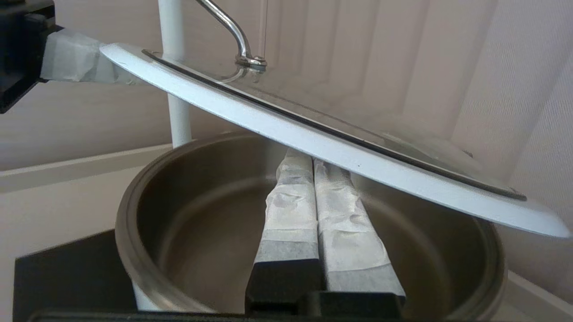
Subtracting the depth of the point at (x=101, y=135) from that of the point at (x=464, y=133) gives -16.4 centimeters.
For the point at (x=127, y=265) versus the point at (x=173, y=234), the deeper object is the point at (x=173, y=234).
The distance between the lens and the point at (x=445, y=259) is 27.4 centimeters.
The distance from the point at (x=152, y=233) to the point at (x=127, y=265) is 9.6 centimeters.
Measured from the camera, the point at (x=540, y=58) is 28.2 centimeters away.
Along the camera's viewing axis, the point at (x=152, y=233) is 26.8 centimeters out.
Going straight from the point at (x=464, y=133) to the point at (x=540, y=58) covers 10.2 centimeters.
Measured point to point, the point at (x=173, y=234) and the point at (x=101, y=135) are 32.1 centimeters apart.
